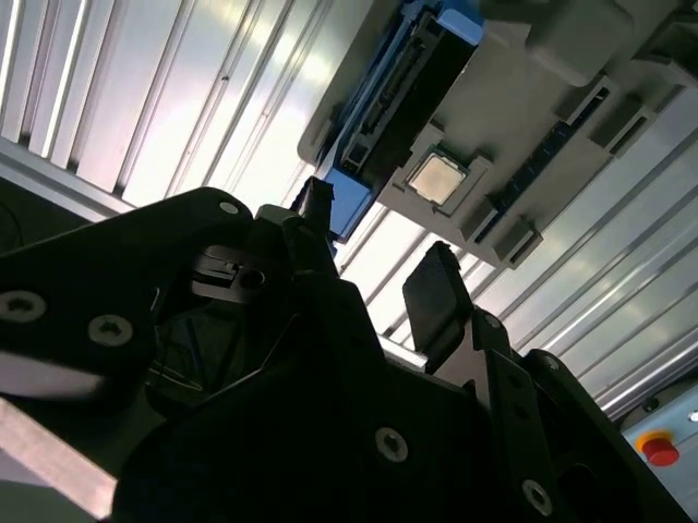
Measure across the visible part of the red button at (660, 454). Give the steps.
True span: about 2.7 cm
Opposite edges: (660, 438), (660, 465)
Span in the image = 465 - 438 = 27 px
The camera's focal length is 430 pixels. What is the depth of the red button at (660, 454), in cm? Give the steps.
Depth = focal length * true span / span in the image = 430 * 2.7 / 27 = 43.0 cm
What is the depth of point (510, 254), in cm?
34.7
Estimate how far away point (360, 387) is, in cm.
7.5
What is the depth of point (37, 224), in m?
1.30
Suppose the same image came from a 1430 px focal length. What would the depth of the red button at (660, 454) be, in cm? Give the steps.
Depth = focal length * true span / span in the image = 1430 * 2.7 / 27 = 143.0 cm
